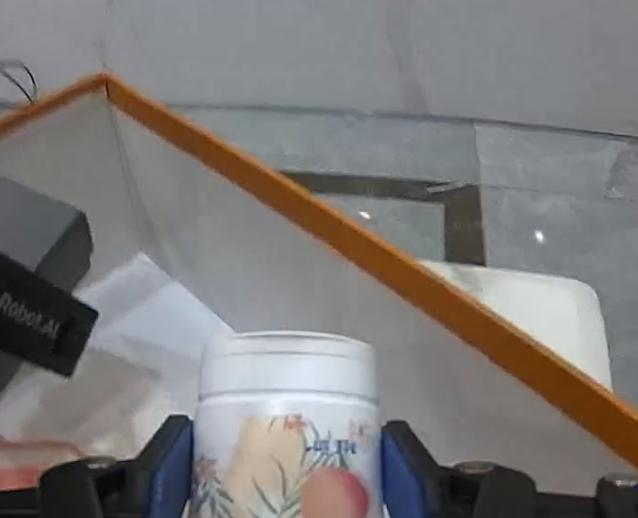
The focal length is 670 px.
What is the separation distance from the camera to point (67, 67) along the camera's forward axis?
1238mm

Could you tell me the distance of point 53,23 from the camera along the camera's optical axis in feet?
3.85

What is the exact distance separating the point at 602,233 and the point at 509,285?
28.62 inches

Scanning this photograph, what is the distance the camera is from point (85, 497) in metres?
0.09

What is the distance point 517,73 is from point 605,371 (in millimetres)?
942

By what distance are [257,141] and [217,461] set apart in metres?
1.08

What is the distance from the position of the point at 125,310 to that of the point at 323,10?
0.91 m

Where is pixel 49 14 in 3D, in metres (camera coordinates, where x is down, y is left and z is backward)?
(-0.469, 0.509, -1.162)

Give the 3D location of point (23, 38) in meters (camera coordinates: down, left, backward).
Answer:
(-0.440, 0.580, -1.201)

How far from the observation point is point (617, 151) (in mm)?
1158

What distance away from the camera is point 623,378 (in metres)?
0.79

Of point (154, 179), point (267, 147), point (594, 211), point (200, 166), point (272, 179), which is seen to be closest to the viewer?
point (272, 179)

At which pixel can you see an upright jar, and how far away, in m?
(289, 480), 0.122 m

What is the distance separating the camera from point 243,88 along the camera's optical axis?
1.24m

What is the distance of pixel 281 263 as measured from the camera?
0.25 meters

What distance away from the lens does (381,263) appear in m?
0.20

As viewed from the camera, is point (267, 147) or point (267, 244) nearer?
point (267, 244)

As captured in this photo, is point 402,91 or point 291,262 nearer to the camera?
point 291,262
